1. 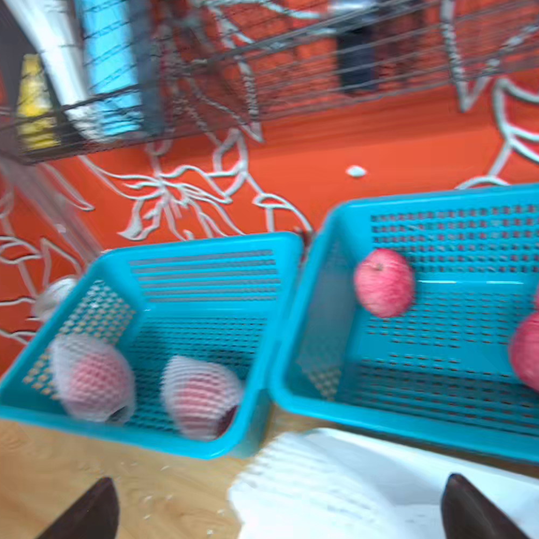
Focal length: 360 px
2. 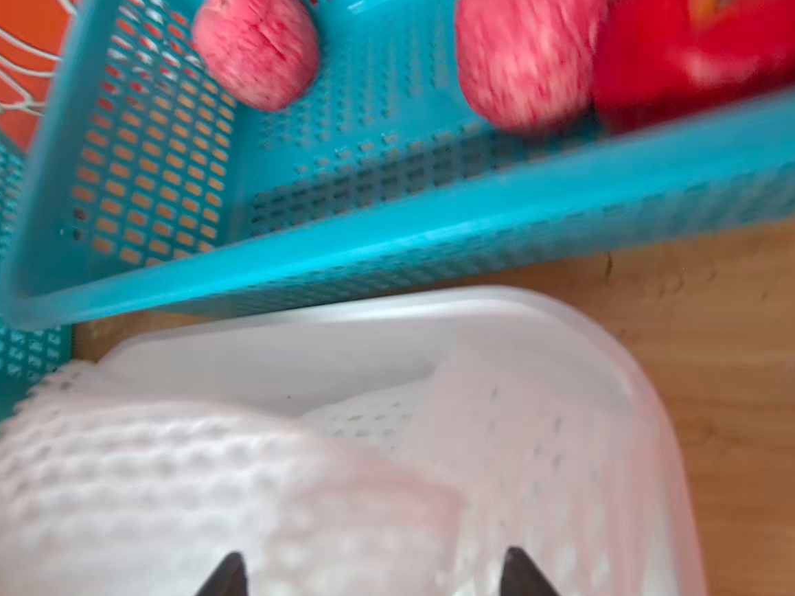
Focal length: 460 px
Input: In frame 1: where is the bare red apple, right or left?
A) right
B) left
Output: A
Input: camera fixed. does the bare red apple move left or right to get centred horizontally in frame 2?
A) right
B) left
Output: A
